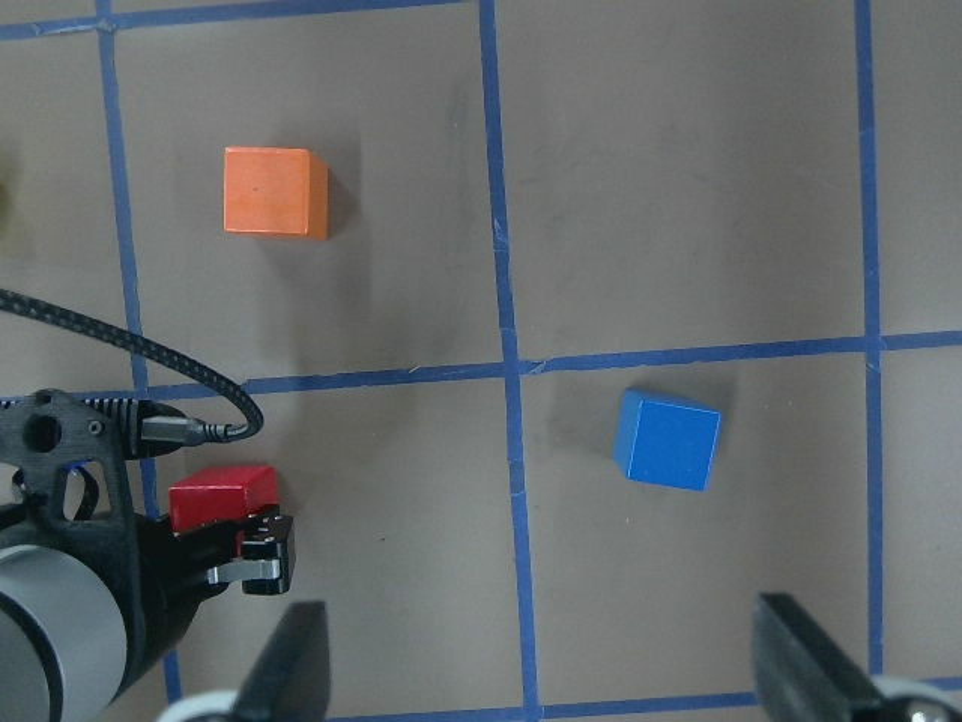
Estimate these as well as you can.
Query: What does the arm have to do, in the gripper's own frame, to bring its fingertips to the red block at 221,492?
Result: left 17.0 cm, then down 4.9 cm, then forward 25.4 cm
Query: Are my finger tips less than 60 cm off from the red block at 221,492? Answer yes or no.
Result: yes
